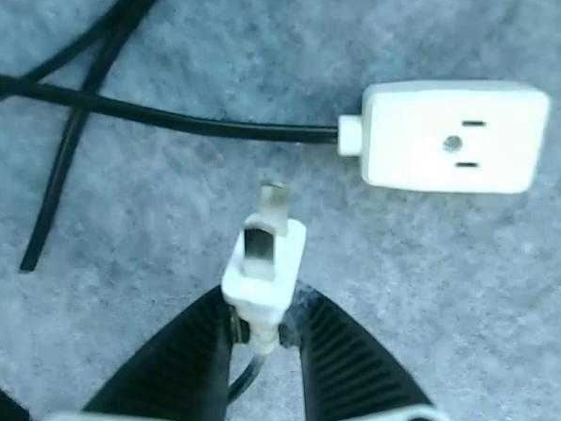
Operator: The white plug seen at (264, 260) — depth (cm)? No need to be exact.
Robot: The camera depth at the white plug seen at (264, 260) is 10 cm.
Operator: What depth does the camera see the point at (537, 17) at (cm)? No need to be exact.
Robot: The point at (537, 17) appears at a camera distance of 13 cm.
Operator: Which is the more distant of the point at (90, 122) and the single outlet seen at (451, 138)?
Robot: Of the point at (90, 122) and the single outlet seen at (451, 138), the camera is farther from the point at (90, 122).
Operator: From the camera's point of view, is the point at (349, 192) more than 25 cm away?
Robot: No
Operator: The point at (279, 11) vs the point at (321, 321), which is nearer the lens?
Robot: Between the point at (279, 11) and the point at (321, 321), the one closer to the camera is the point at (321, 321).
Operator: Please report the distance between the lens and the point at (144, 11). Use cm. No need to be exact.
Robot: The camera is separated from the point at (144, 11) by 13 cm.
